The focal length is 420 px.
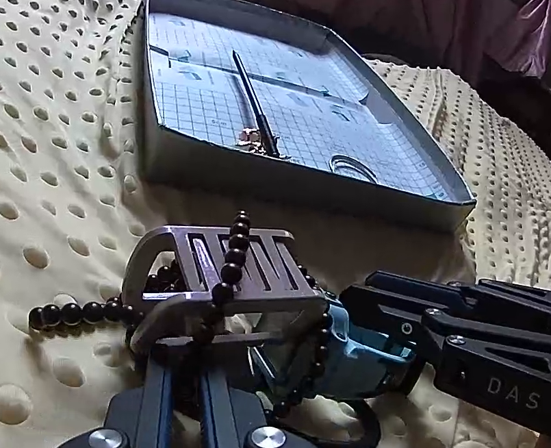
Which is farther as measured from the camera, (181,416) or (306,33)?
(306,33)

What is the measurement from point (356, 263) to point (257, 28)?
37.5cm

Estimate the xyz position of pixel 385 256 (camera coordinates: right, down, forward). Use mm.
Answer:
(70, 19, 259)

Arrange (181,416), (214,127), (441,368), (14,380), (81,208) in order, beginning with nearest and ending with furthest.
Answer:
(14,380) < (181,416) < (441,368) < (81,208) < (214,127)

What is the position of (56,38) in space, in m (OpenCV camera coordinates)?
(-0.154, -0.142, 0.260)

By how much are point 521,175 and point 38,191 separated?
1.830 feet

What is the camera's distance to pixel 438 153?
1.173 feet

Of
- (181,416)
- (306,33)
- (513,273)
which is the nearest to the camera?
(181,416)

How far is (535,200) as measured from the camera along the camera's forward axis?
472mm

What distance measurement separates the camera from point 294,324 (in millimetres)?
136

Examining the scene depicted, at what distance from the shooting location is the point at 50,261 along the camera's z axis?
0.420 ft

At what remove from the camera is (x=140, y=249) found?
0.405 feet

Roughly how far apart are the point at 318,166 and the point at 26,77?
7.95 inches

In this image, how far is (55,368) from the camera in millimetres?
97

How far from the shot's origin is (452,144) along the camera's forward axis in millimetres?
471

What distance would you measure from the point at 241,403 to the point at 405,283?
0.129 meters

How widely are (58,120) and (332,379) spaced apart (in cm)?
19.0

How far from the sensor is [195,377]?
0.360 ft

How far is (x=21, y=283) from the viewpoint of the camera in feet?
0.366

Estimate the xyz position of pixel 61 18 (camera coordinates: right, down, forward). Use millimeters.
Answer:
(-164, -173, 284)

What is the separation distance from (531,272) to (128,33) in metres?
0.424

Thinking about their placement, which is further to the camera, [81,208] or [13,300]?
[81,208]

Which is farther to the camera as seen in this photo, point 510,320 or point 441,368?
point 510,320
